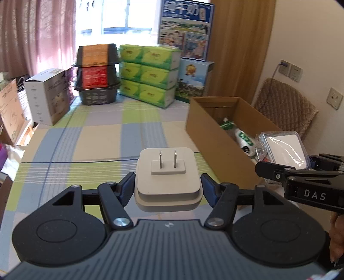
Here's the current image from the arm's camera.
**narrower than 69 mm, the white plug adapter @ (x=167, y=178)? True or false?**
true

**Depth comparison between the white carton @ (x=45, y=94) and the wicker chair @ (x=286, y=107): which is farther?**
the wicker chair

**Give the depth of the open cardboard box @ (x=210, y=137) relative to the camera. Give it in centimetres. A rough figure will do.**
about 41 cm

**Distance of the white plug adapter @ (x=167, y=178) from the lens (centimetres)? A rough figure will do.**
about 13 cm

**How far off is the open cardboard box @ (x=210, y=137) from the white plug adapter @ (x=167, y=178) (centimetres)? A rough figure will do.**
about 31 cm

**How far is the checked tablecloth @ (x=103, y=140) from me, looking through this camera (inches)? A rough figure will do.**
about 19 in

